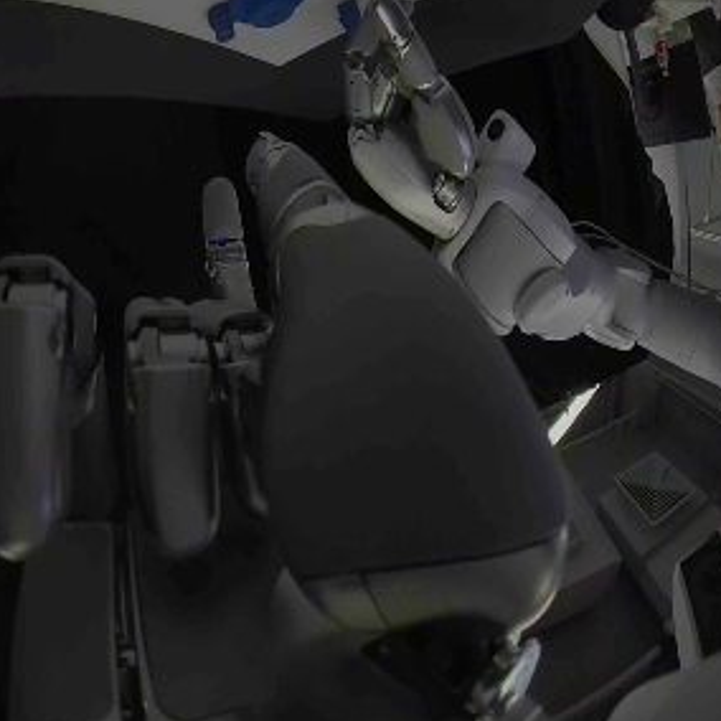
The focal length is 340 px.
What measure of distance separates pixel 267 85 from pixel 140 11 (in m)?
0.283

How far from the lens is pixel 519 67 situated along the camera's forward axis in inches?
38.31

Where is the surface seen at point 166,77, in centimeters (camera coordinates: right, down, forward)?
(-20.0, -23.2, 26.1)

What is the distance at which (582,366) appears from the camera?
131.2 centimetres

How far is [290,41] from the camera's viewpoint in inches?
11.40

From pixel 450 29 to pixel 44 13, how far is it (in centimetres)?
47.7

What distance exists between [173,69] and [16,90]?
160 millimetres

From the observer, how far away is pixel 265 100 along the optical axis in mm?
466

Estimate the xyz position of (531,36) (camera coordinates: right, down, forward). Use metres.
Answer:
(0.335, -0.437, 0.460)

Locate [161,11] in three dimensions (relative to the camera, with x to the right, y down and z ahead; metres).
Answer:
(-0.139, -0.197, 0.158)

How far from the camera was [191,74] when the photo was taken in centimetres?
28.0

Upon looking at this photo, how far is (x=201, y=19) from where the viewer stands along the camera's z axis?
0.189m

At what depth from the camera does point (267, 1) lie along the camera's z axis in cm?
17.5

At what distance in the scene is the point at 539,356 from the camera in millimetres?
1264

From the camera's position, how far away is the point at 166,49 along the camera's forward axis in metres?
0.209
